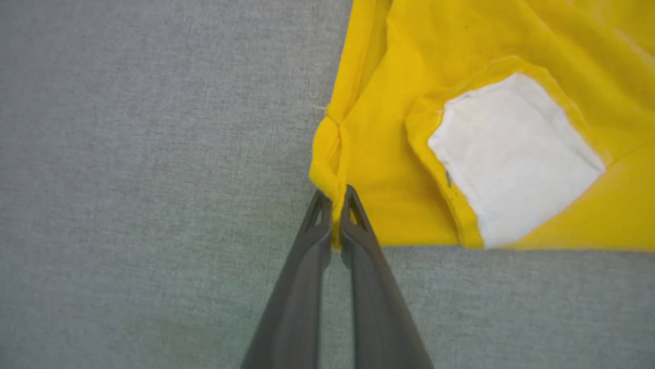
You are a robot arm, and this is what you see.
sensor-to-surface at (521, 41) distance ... 124 millimeters
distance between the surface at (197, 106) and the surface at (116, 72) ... 57 millimeters
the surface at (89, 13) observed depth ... 148 millimeters
